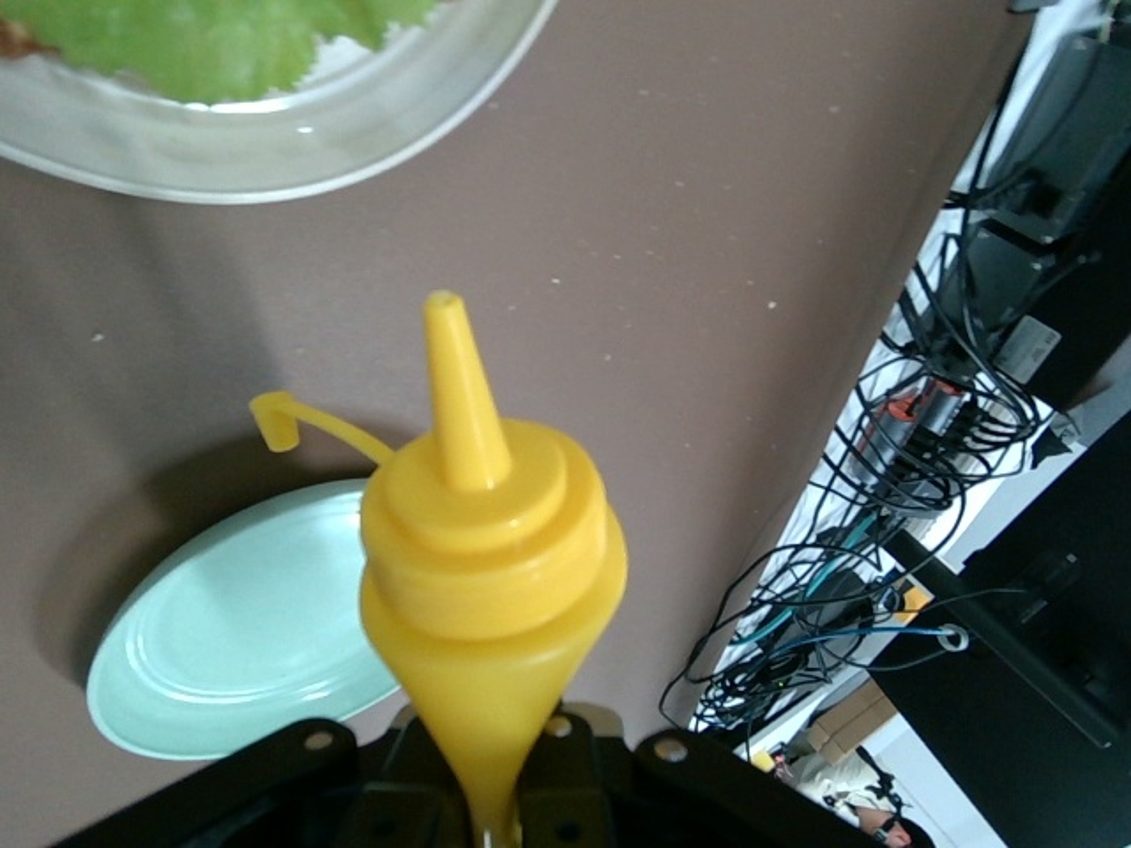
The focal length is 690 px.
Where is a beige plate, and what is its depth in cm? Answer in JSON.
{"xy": [265, 166], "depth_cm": 19.6}
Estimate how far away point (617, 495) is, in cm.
47.8
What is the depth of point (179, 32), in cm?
16.0
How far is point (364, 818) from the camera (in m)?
0.09
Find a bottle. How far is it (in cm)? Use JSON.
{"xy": [486, 548], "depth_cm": 8.9}
